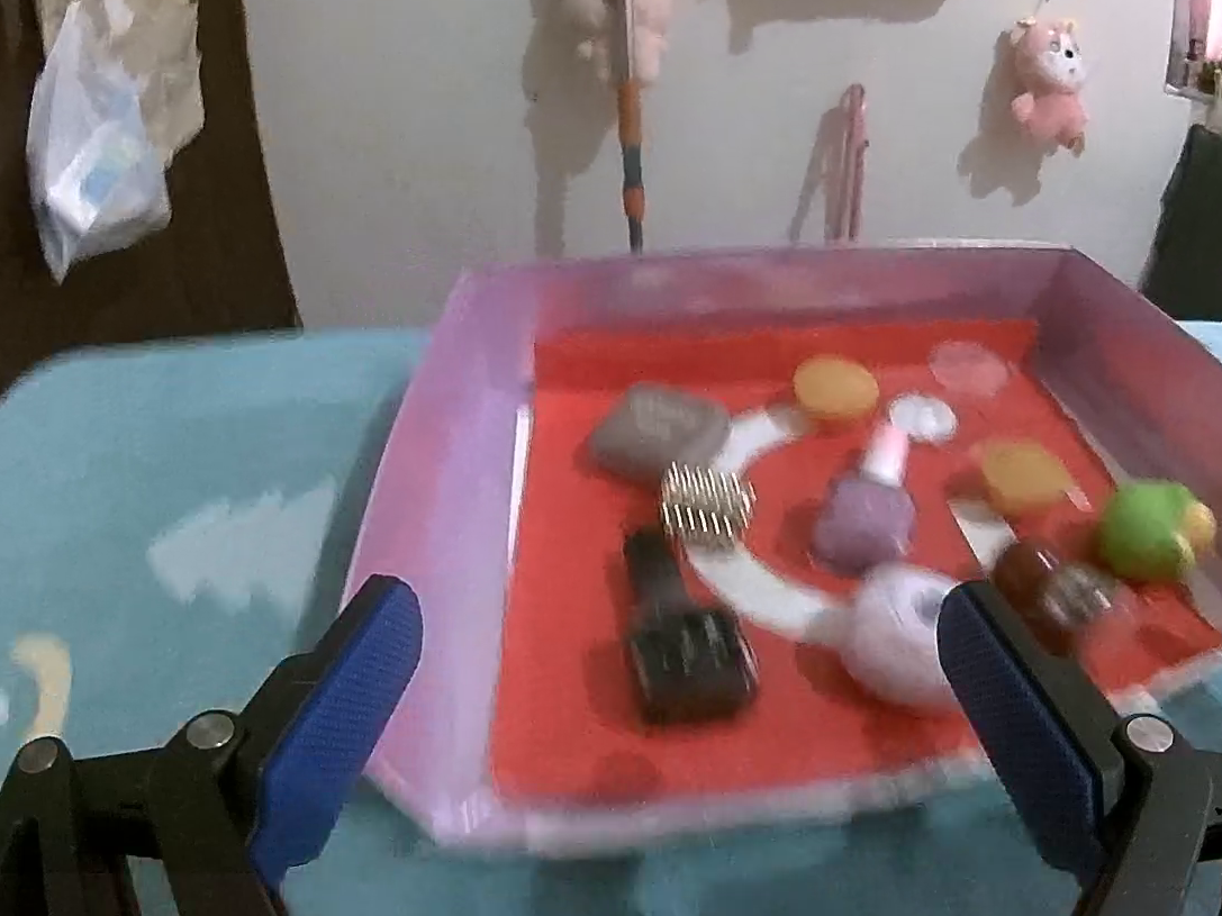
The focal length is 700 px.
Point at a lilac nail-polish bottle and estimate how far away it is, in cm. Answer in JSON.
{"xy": [865, 522], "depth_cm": 23.1}
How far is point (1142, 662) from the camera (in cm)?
18.9
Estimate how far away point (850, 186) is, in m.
1.132
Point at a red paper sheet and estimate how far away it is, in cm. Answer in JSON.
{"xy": [571, 740], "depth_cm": 18.1}
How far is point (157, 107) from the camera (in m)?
0.706
